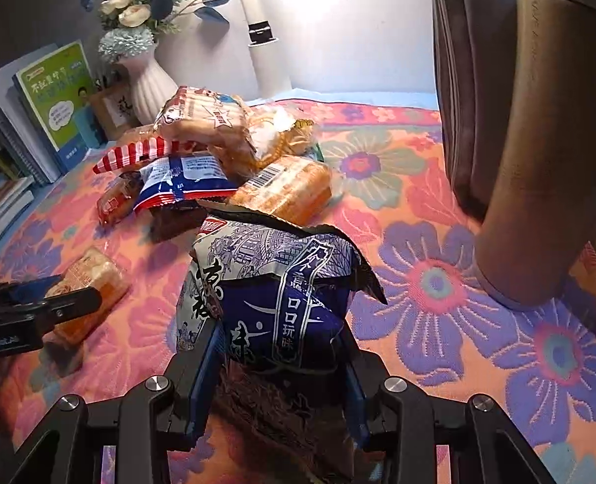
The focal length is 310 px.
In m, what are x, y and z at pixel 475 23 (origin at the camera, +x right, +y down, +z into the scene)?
(0.100, -0.118, 0.112)

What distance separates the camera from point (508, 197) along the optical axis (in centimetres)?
13.0

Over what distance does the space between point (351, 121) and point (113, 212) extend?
0.29 m

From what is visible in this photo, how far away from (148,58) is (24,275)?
0.39m

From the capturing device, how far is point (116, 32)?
1.110ft

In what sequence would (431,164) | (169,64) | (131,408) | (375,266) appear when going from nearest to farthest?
(131,408) → (375,266) → (431,164) → (169,64)

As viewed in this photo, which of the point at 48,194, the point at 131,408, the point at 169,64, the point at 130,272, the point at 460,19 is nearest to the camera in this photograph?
the point at 131,408

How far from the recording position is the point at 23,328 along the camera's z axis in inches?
4.27

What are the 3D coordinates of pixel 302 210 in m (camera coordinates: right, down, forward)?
(0.003, -0.023, 0.223)

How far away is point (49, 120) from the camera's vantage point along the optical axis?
41.2cm

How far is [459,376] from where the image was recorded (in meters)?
0.13

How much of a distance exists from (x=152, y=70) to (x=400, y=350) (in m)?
0.54

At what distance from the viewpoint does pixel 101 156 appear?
44.6 centimetres

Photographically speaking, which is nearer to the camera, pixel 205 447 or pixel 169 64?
pixel 205 447

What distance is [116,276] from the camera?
204 mm

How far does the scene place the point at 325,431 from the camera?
9.2 centimetres

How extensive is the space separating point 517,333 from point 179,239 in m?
0.26

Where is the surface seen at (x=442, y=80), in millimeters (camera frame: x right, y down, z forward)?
(105, -114, 177)

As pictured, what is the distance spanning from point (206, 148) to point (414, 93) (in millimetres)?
369

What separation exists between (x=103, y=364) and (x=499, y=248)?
26.4 cm

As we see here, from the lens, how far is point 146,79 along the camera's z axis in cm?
42.0

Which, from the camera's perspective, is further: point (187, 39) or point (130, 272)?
point (187, 39)
